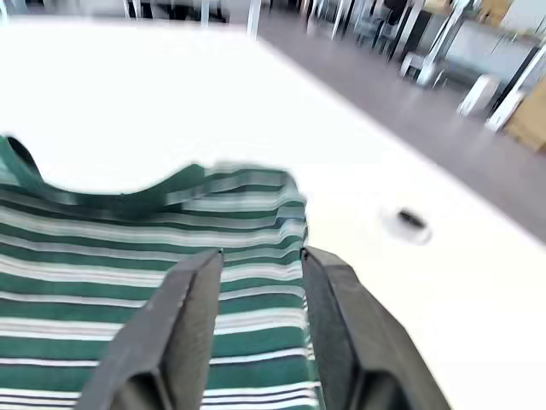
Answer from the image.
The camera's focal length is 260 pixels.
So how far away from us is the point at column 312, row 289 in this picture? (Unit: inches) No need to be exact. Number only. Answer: 3
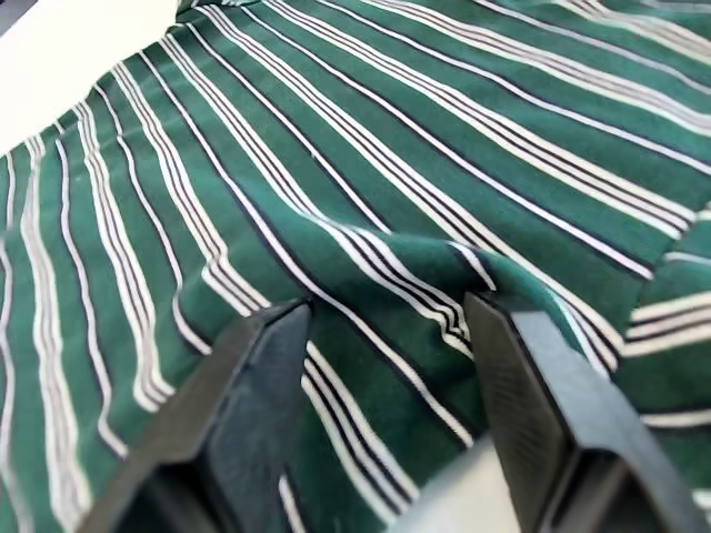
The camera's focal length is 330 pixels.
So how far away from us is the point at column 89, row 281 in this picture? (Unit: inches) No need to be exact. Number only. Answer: 6
